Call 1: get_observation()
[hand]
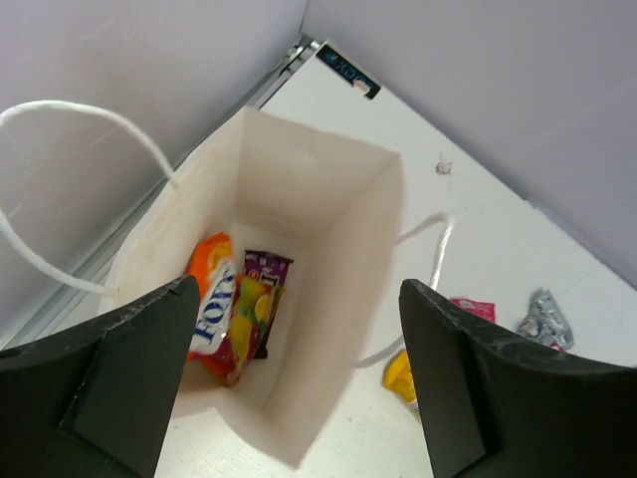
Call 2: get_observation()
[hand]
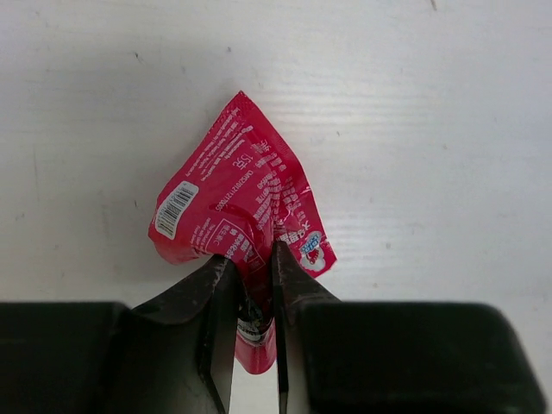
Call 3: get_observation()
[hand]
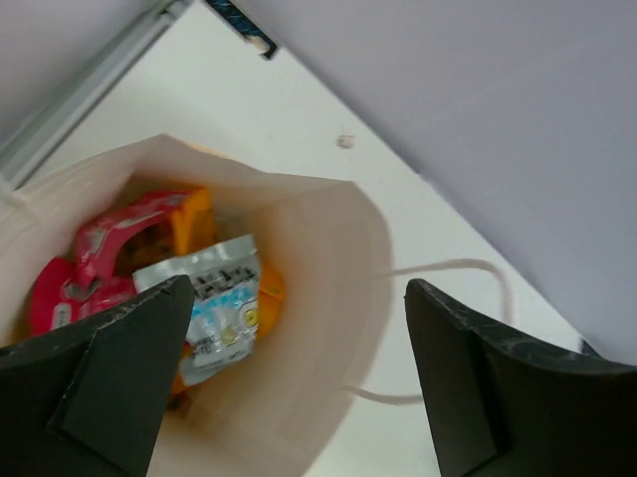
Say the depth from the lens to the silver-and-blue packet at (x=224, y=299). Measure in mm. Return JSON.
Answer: {"result_mm": 270}
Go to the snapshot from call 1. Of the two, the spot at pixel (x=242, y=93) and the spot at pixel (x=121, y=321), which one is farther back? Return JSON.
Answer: {"result": "spot at pixel (x=242, y=93)"}
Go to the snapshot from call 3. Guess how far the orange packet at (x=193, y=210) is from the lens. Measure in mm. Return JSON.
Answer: {"result_mm": 290}
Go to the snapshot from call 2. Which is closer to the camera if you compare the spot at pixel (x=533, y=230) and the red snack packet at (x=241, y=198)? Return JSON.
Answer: {"result": "red snack packet at (x=241, y=198)"}
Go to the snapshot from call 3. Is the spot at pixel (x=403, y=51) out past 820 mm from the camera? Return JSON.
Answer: {"result": false}
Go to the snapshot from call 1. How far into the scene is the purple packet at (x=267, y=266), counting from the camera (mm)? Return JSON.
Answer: {"result_mm": 488}
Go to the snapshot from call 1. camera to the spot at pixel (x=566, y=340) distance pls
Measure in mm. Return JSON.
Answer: {"result_mm": 576}
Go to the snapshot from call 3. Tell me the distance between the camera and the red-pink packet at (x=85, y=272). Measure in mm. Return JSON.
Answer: {"result_mm": 244}
